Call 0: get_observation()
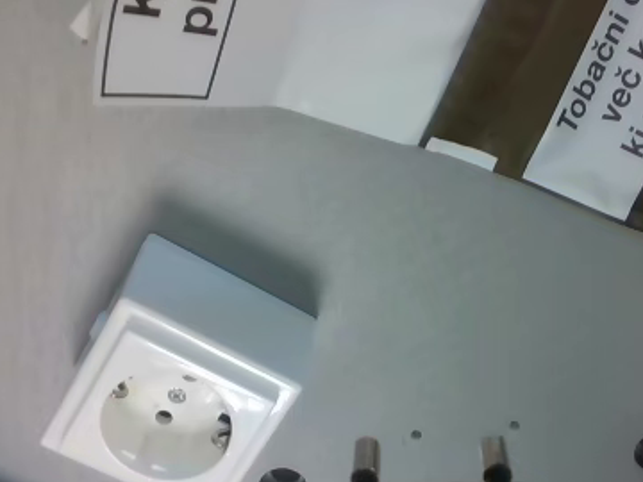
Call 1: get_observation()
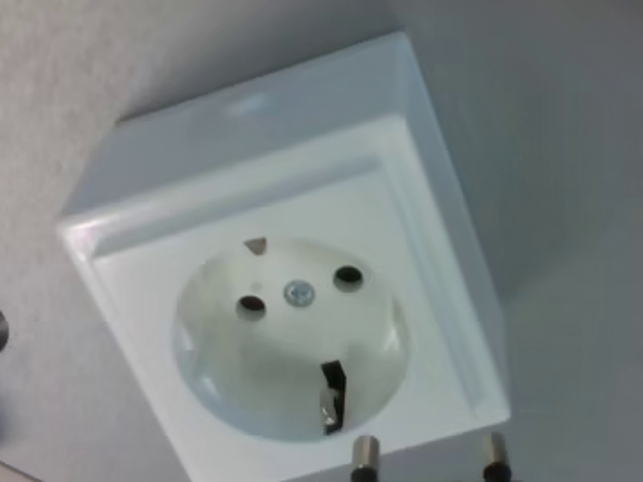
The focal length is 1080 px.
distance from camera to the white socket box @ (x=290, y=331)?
The white socket box @ (x=290, y=331) sits about 20.3 cm away.
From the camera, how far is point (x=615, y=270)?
It's roughly 22.7 cm from the lens.
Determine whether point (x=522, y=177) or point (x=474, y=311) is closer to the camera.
Point (x=474, y=311) sits closer.
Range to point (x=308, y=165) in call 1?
About 17.3 cm.
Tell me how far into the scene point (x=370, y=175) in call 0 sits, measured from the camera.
Its depth is about 35.0 cm.
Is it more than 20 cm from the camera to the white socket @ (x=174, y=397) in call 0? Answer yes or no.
yes
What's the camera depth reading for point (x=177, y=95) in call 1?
About 22.0 cm.
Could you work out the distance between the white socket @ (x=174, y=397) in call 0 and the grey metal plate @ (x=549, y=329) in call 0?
It comes to 12.7 cm.
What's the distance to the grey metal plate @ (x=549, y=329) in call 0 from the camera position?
37.0 cm, roughly.
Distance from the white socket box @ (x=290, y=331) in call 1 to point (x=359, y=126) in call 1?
Just about 4.7 cm.
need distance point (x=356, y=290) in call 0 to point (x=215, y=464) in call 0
It comes to 7.4 cm.
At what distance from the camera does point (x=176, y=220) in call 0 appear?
The camera is 36.1 cm from point (x=176, y=220) in call 0.
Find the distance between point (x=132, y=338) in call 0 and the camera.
Around 32.4 cm.
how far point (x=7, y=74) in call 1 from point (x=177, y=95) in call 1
Roughly 3.2 cm in a straight line.
